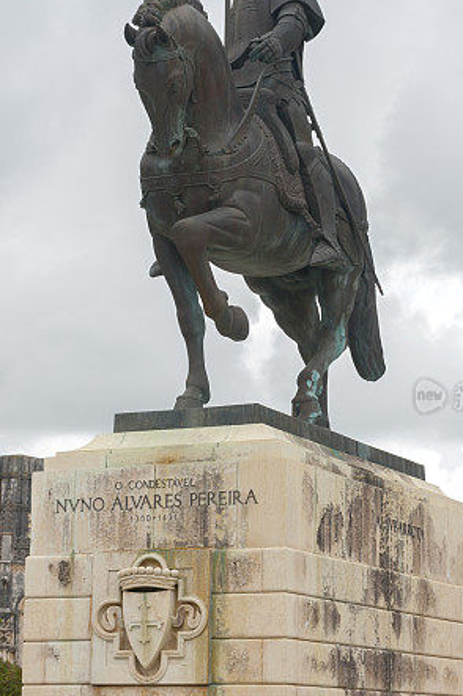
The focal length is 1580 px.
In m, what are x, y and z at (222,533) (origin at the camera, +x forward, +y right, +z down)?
(12.71, -0.07, 1.49)

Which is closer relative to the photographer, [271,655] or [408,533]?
[271,655]

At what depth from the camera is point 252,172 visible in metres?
14.3

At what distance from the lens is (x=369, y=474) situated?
1423 cm

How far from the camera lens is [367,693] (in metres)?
13.5

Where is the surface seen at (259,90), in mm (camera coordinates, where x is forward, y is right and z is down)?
(14591, 253, -2359)

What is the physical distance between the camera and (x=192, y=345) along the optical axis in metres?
14.4

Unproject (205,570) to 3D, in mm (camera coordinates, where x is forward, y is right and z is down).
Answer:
(12650, -208, 1786)

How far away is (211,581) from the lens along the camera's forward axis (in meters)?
12.6

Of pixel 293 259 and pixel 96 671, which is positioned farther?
pixel 293 259

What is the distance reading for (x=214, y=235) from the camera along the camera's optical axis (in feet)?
45.7

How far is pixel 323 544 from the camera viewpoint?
42.9 feet

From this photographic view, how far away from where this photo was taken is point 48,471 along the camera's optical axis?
1370 cm

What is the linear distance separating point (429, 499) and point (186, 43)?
4956 mm

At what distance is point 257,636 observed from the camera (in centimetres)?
1235

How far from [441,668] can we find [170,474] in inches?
151

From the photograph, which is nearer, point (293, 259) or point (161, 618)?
point (161, 618)

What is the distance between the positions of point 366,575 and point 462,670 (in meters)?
2.47

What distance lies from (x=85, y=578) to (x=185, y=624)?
3.45 feet

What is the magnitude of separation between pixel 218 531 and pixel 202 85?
3976 millimetres

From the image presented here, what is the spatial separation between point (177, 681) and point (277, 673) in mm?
856
